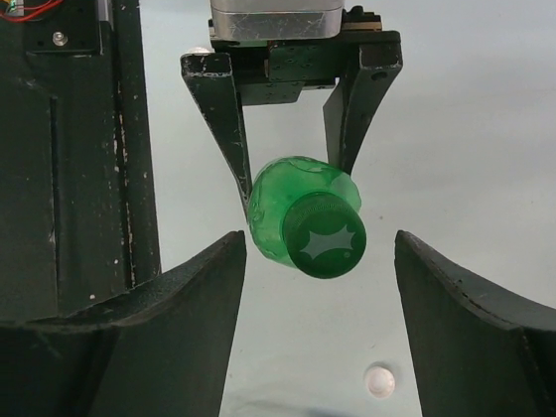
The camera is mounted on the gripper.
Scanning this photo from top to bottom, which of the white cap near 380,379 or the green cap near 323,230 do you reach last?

the white cap

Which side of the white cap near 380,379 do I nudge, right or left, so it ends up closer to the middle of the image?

right

